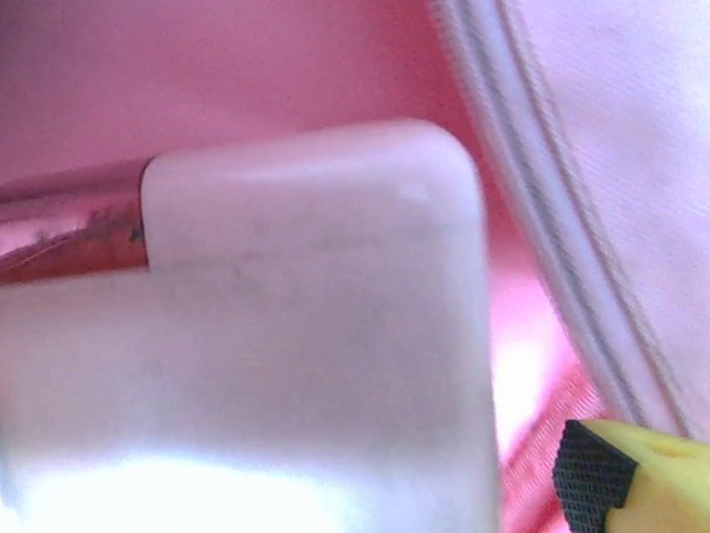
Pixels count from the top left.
Query: If a robot asked for the item further left, in the camera's view, chose wrongly, which did it take, the small pale-pink boxy block at <242, 342> or the zip at <494, 50>?
Result: the zip
Query: As the camera sees it, on which side, left or right, is the zip at <494, 50> free to be touched without a sideways swipe also catching the small pale-pink boxy block at <242, 342>?
Result: right
Query: If your eyes travel down the frame, which of the zip at <494, 50> or the small pale-pink boxy block at <242, 342> is the final one they meet?
Result: the small pale-pink boxy block
